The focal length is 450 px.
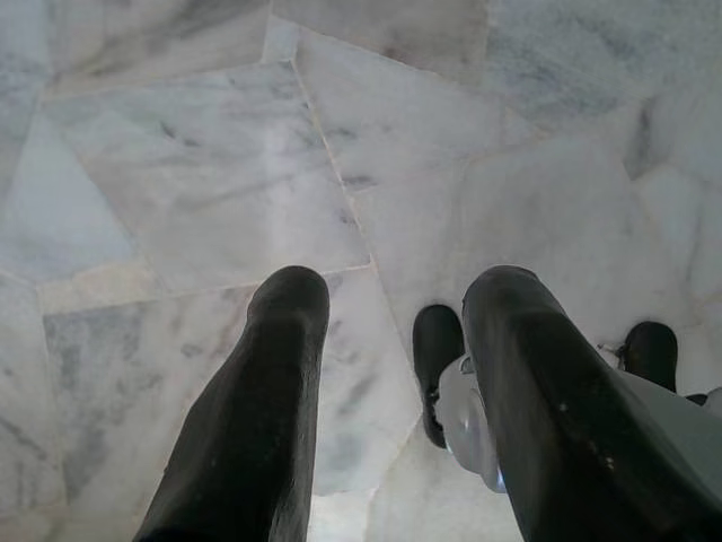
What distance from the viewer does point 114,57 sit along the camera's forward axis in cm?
65.2

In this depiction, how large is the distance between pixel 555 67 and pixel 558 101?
0.156 ft

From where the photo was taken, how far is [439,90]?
632mm

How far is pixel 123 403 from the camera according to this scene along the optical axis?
646 mm

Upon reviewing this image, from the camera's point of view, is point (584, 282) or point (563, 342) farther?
point (584, 282)

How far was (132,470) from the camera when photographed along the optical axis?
64.2 centimetres

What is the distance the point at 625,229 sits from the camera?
62.1 centimetres

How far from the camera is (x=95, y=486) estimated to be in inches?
25.34

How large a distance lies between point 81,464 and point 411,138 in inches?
25.93

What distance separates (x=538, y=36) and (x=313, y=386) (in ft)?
2.29

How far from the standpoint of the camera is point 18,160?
66.1 centimetres

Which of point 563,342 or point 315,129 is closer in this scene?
point 563,342

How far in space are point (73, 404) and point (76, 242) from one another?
0.769 feet

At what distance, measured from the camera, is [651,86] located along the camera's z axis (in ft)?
2.04

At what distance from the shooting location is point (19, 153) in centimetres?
66.1

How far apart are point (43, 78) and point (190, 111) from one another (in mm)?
225

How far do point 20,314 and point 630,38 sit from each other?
0.95 m

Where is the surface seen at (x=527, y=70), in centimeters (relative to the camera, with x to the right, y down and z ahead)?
(22.9, -28.1, 62.8)

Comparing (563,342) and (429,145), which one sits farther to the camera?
(429,145)

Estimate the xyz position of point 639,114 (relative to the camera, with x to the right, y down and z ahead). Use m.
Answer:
(0.381, -0.218, 0.622)

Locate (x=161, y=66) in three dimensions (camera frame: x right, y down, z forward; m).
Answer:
(-0.288, -0.297, 0.649)
